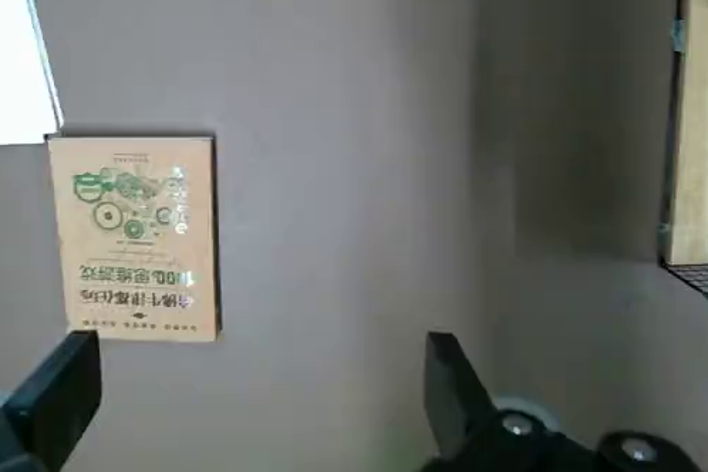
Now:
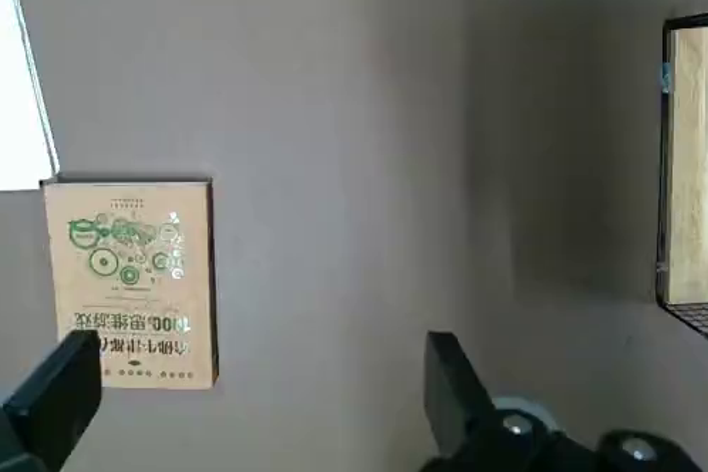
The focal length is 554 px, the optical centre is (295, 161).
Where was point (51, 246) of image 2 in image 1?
[56, 200]
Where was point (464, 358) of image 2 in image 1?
on the gripper
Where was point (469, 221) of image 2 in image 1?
[473, 179]
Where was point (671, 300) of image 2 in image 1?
[673, 261]
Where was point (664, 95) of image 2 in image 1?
[676, 54]
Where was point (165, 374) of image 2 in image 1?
[169, 327]
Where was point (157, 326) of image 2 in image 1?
[161, 279]
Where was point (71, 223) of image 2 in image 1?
[76, 177]
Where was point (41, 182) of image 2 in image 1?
[46, 136]
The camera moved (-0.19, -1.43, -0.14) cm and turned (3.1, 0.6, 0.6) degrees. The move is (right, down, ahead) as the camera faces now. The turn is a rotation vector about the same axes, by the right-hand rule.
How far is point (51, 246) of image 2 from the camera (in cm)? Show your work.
In image 1: (56, 200)
Lens distortion: small
With the camera's turn undone = (56, 200) rotated by (-3.1, -0.6, -0.6) degrees = (48, 233)
Shift in y = 233 − 246 = -13 px
Pixels from centre = 233 − 161 = 72 px
Depth = (focal length × move down − pixels from centre × move ahead) ÷ shift = (554 × (-1.43) − 72 × (-0.14)) ÷ (-13) = (-792.22 − (-10.08)) ÷ (-13) = -782.14 ÷ (-13) = 60.2 cm
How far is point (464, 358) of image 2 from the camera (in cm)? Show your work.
In image 1: it moves with the camera, so can't triangulate
Depth ≈ 12.1 cm
